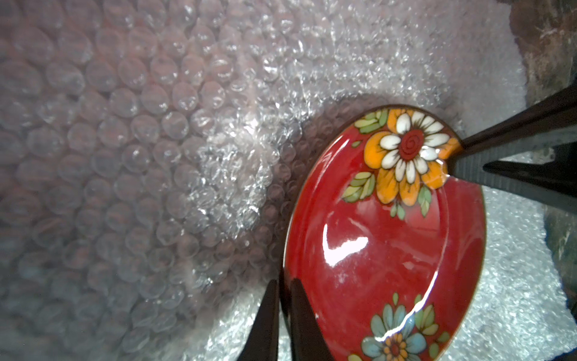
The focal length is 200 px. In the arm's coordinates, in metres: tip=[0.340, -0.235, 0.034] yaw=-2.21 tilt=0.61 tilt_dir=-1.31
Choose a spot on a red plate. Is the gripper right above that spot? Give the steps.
Red plate: pixel (384, 250)
Going straight down, the gripper lands at: (284, 289)
Error right in the image ≈ 0.074 m
Error up in the image ≈ 0.004 m
Image right, in the arm's axes = (cos(yaw), sin(yaw)) = (cos(-2.21), sin(-2.21)) = (-0.597, -0.803)
Image up, in the arm's axes = (-sin(yaw), cos(yaw)) = (0.803, -0.597)
Move = error right · image right + error up · image up = 0.074 · (-0.597, -0.803) + 0.004 · (0.803, -0.597) = (-0.041, -0.062) m
Target = tip + move = (0.340, -0.235) + (-0.041, -0.062) = (0.299, -0.297) m
Length of the move = √((-0.041)² + (-0.062)²) = 0.074 m
Lined up (within 0.02 m)? 0.074 ≥ 0.02, so no
